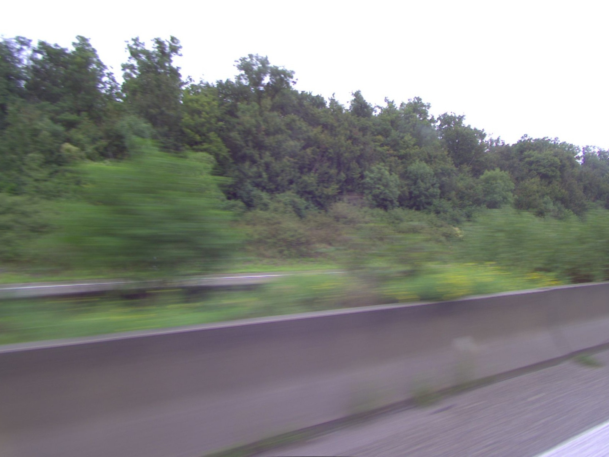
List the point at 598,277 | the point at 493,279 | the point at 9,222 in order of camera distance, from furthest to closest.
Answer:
the point at 9,222, the point at 598,277, the point at 493,279

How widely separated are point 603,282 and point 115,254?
22.0 feet

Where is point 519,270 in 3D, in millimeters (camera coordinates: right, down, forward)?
(3408, 641, 5835)

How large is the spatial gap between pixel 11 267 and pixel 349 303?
130 inches

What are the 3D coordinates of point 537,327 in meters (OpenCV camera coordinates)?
(2.90, 1.18, 4.59)

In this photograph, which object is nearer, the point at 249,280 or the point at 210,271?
the point at 210,271

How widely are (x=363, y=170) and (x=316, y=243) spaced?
36.0 m

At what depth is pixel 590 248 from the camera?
19.1 feet

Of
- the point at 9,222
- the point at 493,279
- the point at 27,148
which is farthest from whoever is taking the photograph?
the point at 27,148

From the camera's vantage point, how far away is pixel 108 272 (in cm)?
372

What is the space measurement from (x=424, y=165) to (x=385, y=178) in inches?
341

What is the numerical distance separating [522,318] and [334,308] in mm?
2445

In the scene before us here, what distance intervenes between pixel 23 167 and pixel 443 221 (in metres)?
38.7

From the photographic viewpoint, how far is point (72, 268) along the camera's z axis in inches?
153

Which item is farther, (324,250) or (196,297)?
(324,250)

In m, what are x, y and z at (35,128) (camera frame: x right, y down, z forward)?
(-21.15, -7.54, 30.24)

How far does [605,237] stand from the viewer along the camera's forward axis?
5.91m

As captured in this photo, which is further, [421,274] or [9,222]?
[9,222]

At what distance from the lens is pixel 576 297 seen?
513cm

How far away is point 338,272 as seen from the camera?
200 inches

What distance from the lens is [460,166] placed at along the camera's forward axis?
178 feet

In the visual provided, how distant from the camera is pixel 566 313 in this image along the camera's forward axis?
16.1 ft

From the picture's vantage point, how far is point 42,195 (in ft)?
84.3
